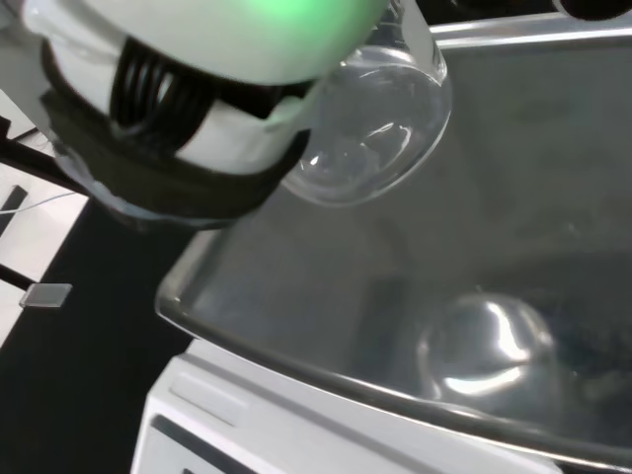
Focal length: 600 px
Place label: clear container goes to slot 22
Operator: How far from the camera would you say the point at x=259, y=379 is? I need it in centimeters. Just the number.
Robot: 21.9
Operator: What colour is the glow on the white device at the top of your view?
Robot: The glow is green.
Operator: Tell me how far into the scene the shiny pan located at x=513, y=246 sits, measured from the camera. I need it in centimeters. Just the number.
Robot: 18.5
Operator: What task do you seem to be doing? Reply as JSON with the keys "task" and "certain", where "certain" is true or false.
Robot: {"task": "handling clear containers on a metal tray", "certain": false}
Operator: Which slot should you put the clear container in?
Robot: Slot 22
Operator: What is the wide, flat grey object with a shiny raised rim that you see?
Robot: A metal tray
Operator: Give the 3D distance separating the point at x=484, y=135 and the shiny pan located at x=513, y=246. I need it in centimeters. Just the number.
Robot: 5.4
